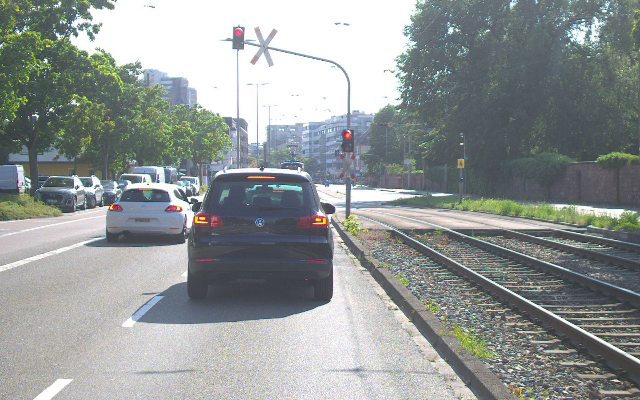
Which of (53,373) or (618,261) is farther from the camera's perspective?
(618,261)

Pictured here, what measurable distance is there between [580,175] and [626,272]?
4052 cm

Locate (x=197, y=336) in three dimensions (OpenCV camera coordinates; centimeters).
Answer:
(-114, 133, 1084)

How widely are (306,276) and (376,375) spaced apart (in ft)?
15.5

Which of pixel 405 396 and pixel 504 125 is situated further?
pixel 504 125

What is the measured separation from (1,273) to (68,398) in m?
9.79

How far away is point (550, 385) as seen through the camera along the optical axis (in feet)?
28.2

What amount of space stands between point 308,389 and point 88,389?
5.20 feet

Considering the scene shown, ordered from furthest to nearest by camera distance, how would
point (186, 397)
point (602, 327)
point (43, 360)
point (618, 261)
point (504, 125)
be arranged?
point (504, 125), point (618, 261), point (602, 327), point (43, 360), point (186, 397)

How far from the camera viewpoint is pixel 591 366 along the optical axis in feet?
31.3

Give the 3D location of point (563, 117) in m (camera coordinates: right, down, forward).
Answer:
(16.11, -5.09, 74.77)

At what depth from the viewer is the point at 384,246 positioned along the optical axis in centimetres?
2413

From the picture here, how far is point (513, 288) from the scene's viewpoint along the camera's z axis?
16.4m

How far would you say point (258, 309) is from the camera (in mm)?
13135

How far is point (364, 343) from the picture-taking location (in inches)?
417

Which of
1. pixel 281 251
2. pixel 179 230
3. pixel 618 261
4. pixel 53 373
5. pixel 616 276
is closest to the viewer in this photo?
pixel 53 373

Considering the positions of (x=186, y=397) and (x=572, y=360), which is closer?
(x=186, y=397)

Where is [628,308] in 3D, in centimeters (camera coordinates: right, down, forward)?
(380, 137, 1397)

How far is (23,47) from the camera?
48.7 meters

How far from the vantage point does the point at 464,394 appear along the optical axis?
826 cm

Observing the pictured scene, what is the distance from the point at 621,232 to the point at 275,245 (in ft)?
57.4

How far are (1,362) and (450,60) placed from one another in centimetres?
7175

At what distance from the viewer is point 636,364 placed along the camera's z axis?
9018 mm
